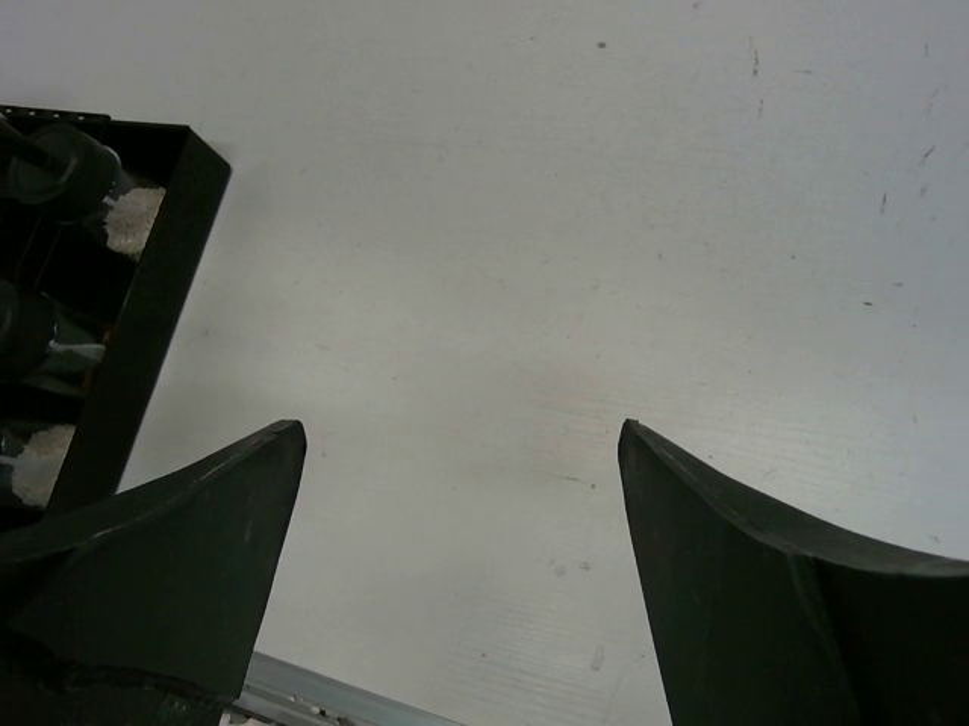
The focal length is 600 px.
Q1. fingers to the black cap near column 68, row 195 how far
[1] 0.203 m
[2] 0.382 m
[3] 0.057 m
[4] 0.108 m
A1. [2] 0.382 m

